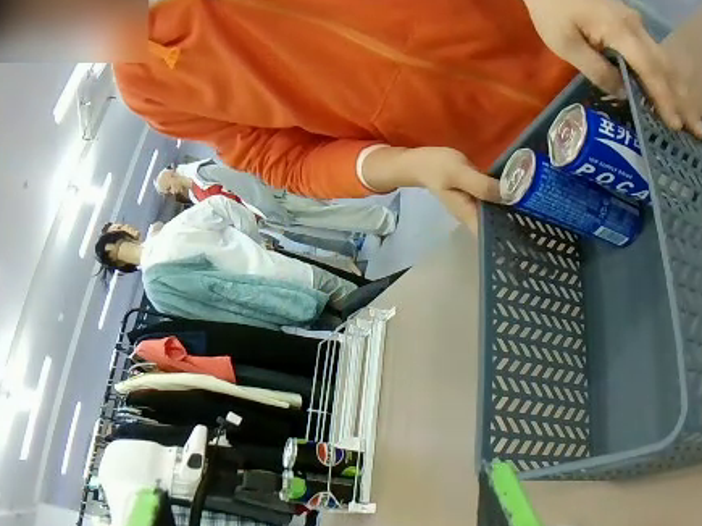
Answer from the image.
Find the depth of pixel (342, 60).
About 59.9 centimetres
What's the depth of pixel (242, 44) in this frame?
About 59.1 centimetres
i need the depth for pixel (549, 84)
About 63.4 centimetres
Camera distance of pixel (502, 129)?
About 66.4 centimetres
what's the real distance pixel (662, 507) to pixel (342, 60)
About 51.6 centimetres
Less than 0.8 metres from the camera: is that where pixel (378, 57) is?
Yes
